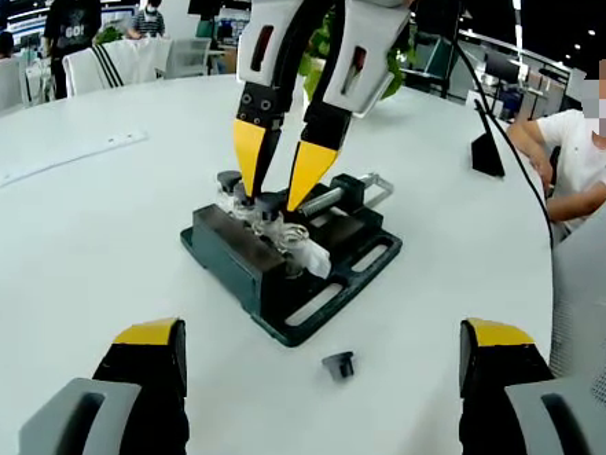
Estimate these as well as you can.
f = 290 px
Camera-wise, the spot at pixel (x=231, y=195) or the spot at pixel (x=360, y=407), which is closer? The spot at pixel (x=360, y=407).
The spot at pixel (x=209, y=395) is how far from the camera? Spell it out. Fourteen centimetres.
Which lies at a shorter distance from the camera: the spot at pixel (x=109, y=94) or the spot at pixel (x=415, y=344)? The spot at pixel (x=415, y=344).
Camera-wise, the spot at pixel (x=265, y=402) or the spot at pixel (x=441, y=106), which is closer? The spot at pixel (x=265, y=402).
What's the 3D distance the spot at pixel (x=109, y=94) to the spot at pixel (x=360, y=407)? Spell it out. One hundred centimetres.
